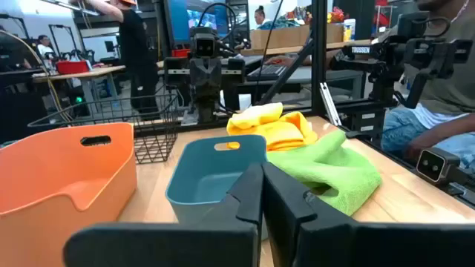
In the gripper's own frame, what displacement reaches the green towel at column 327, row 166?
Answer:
13.6 centimeters to the right, 12.9 centimeters down, 26.3 centimeters forward
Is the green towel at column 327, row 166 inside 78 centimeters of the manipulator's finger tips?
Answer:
yes
